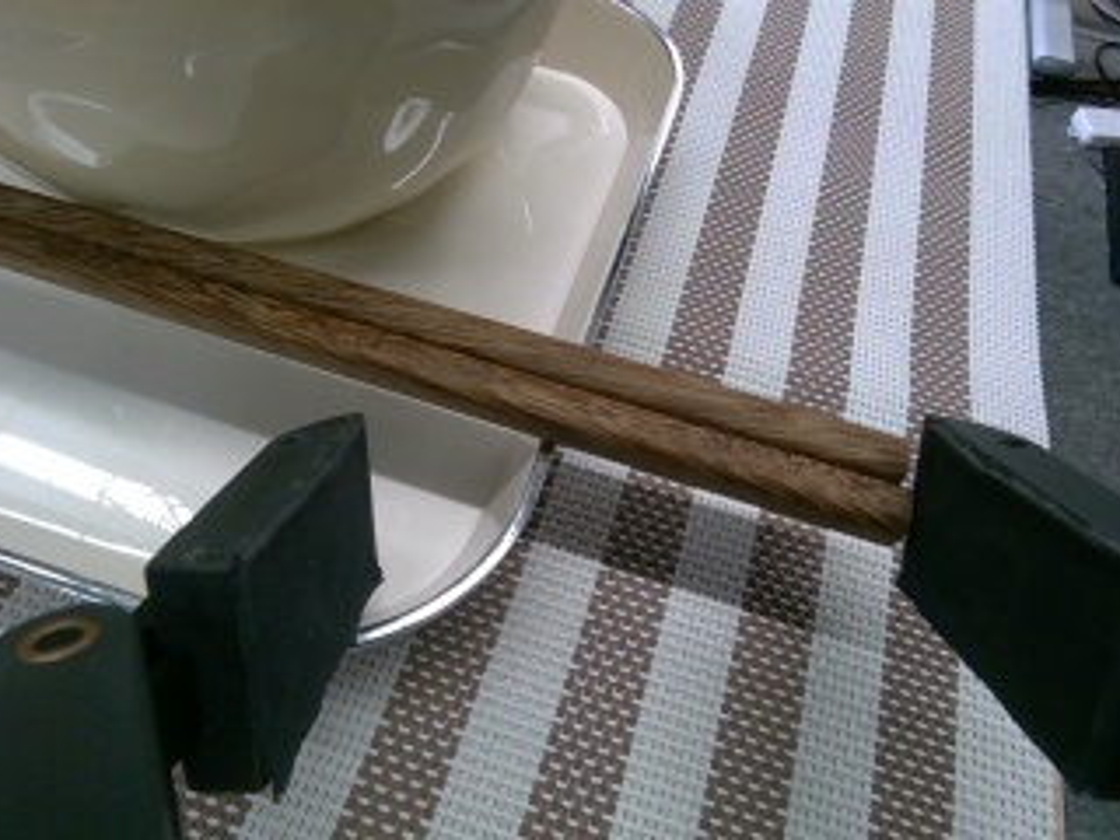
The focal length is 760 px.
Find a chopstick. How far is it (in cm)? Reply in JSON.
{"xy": [782, 456], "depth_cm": 10.1}
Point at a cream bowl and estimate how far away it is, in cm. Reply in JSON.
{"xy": [246, 120], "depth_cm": 9.4}
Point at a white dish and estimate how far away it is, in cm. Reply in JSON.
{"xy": [47, 418], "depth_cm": 12.1}
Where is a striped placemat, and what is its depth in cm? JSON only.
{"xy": [691, 680], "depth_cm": 11.0}
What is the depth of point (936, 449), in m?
0.084
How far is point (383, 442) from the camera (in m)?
0.124
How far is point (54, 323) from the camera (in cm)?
13.0
